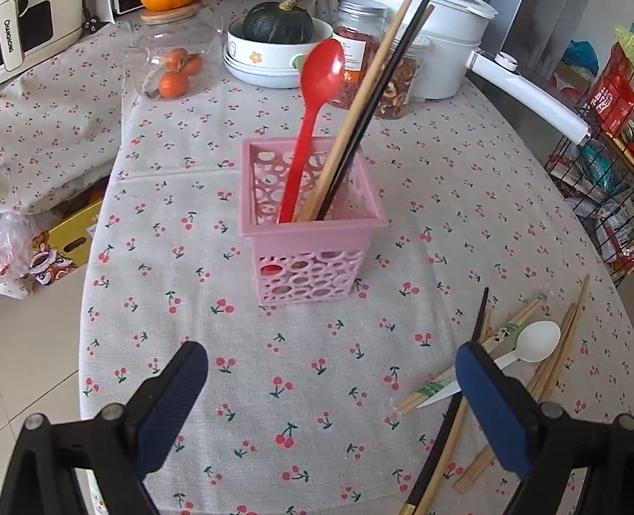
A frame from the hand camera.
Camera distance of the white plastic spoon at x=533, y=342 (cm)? Roughly 22.7cm.
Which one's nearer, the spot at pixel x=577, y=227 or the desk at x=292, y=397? The desk at x=292, y=397.
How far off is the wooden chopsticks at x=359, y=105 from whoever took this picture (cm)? Roughly 17.2cm.
